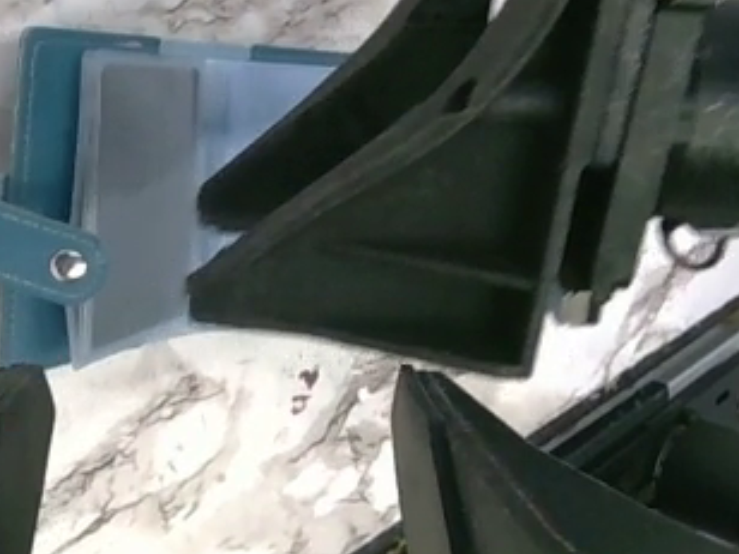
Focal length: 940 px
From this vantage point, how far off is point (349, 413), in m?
0.407 m
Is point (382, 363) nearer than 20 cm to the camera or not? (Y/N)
N
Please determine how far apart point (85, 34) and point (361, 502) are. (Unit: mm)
247 mm
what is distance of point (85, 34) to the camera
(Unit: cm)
26.5 cm
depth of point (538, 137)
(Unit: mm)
204 mm
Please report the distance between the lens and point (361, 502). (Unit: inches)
16.7 in
